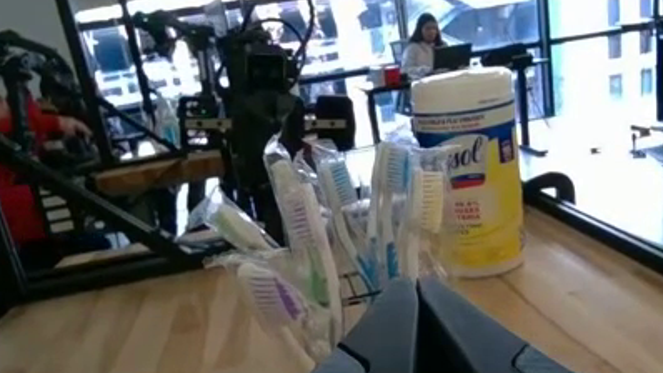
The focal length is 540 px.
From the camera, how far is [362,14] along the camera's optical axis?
437.2cm

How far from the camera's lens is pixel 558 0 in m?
4.495

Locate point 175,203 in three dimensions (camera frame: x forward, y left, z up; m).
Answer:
(1.815, 0.505, -0.059)

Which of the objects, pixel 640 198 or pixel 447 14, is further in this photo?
pixel 447 14

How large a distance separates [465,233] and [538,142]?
4.064 m

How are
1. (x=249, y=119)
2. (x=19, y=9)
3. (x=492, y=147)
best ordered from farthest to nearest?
1. (x=19, y=9)
2. (x=249, y=119)
3. (x=492, y=147)

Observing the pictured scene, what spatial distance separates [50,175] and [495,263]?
0.551 meters

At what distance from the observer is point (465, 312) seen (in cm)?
8.5

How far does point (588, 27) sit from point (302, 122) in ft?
15.535

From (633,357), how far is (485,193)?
0.675 feet

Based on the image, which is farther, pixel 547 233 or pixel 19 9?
pixel 19 9

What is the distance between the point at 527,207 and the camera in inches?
29.91

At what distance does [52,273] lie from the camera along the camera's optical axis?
30.26 inches

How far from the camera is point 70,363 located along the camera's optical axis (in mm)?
541

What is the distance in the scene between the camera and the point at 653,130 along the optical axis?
3.603 m

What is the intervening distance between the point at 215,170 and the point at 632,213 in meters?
2.208

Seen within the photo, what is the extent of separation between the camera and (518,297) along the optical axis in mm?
507

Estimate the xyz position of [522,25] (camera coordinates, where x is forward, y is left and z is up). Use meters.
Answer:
(4.524, -1.612, 1.354)

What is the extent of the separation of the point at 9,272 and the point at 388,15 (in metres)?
4.066

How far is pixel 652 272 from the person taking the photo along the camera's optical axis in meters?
0.504

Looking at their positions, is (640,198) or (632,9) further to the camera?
(632,9)

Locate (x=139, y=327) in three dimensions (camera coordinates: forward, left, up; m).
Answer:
(0.595, 0.207, -0.153)

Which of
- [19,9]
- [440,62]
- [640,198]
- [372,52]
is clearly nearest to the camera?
[640,198]
